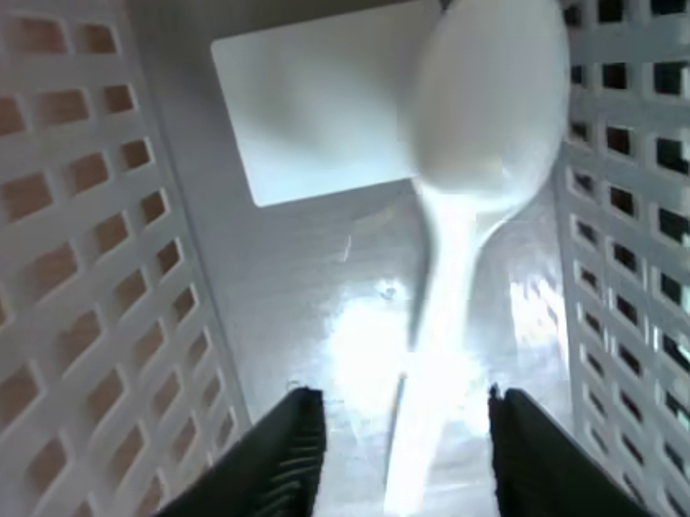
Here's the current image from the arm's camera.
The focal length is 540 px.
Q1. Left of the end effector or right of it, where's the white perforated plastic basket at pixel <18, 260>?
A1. Left for the white perforated plastic basket at pixel <18, 260>.

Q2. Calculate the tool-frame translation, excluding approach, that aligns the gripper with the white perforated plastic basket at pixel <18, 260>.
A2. To line the gripper up with the white perforated plastic basket at pixel <18, 260> in its own frame, it should move 6.2 cm to the left and 2.9 cm up.

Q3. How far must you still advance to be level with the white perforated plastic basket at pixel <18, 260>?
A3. The white perforated plastic basket at pixel <18, 260> is 0.5 cm ahead.

